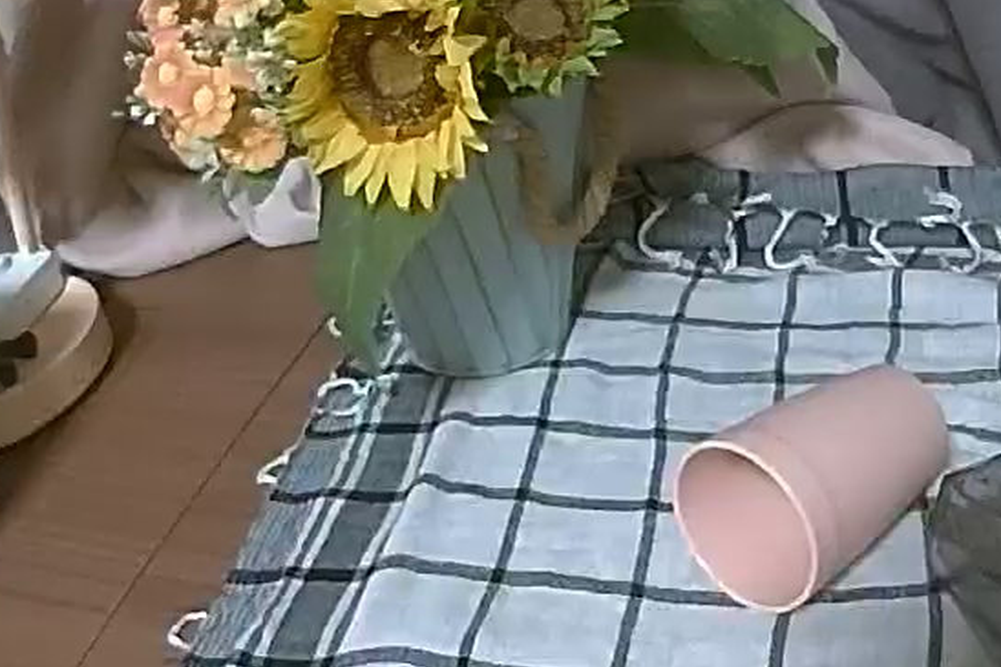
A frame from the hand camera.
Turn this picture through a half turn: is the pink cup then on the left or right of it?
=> left
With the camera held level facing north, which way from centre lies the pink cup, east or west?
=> east
